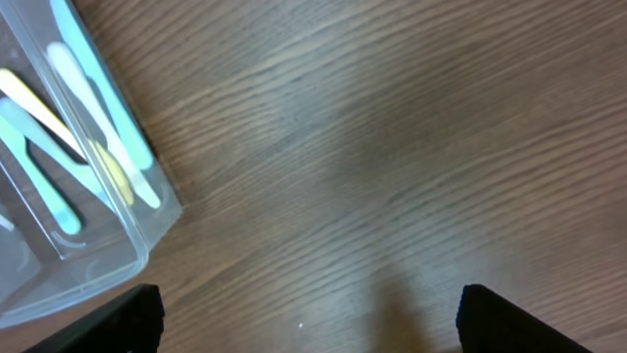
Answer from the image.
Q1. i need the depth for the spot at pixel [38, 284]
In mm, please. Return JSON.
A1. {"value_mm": 387}

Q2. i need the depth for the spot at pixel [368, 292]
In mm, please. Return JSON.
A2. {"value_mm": 383}

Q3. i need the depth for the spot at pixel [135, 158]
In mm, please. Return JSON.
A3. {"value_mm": 351}

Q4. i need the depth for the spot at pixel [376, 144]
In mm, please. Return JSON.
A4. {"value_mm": 339}

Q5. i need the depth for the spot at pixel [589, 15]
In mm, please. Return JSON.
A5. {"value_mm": 296}

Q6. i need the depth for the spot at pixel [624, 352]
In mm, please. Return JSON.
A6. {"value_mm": 377}

